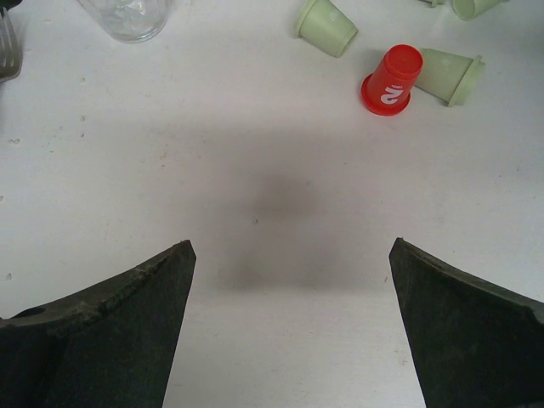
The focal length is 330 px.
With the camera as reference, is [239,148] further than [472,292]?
Yes

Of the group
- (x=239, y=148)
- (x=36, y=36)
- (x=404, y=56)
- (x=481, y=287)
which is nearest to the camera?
(x=481, y=287)

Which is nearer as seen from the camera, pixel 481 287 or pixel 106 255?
pixel 481 287

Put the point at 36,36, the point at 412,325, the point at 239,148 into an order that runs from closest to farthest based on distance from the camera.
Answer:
1. the point at 412,325
2. the point at 239,148
3. the point at 36,36

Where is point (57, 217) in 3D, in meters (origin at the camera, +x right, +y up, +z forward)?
(-0.153, -0.008, 0.234)

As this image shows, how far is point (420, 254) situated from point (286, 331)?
11.9 cm

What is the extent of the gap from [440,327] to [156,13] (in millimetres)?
301

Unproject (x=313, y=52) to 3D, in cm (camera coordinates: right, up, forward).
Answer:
(3.2, 12.2, 26.4)

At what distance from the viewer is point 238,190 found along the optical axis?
0.236 metres

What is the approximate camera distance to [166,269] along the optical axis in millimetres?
114

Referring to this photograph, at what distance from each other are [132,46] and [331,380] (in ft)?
0.950

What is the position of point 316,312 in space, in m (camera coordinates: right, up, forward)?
(0.028, -0.068, 0.213)

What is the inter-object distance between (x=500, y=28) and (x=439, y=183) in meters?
0.147

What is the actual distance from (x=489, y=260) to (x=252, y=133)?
0.602 ft

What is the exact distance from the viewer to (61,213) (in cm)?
23.5

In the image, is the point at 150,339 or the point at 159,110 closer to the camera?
the point at 150,339

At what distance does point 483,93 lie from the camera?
0.250 m

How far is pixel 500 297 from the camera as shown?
0.248ft

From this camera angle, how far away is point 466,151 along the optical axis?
0.782ft

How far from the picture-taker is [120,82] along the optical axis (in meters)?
0.262

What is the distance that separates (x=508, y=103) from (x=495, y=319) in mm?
237

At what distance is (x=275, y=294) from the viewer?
21.6 cm

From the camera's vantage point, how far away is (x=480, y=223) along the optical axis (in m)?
0.224
